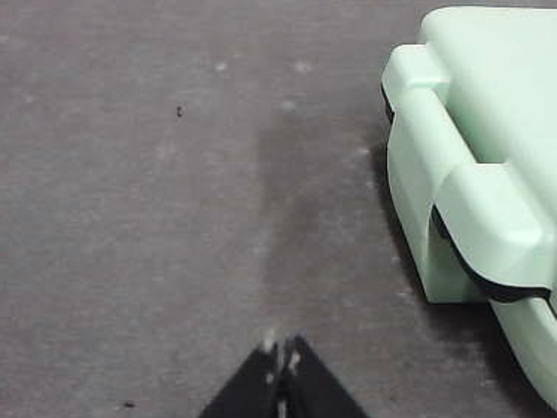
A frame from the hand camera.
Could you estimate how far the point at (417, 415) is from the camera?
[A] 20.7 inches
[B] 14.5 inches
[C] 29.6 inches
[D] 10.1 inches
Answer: D
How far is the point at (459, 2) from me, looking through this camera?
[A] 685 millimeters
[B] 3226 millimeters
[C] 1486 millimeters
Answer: A
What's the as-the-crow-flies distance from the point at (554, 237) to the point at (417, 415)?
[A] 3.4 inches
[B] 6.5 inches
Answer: A
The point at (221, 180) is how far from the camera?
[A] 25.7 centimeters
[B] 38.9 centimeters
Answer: B
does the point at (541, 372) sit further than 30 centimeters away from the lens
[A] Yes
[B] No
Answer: B
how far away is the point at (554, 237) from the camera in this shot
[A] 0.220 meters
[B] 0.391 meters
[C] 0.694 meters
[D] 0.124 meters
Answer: A
